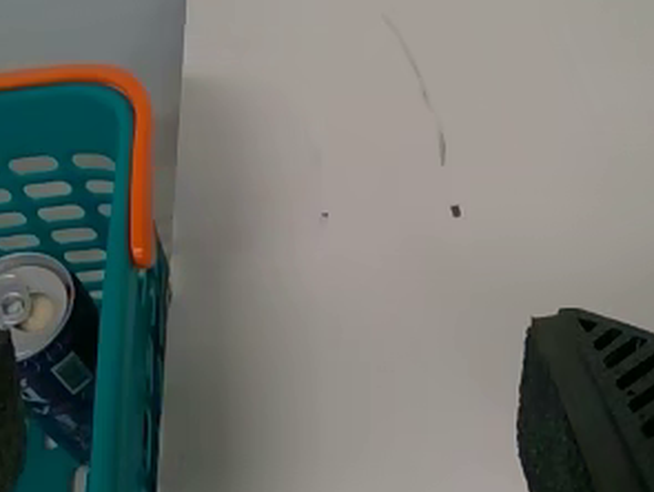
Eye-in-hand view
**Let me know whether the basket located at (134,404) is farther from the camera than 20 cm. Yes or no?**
yes

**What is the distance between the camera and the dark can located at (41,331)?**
36.4 cm

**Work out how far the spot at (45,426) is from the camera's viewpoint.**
41.6 cm

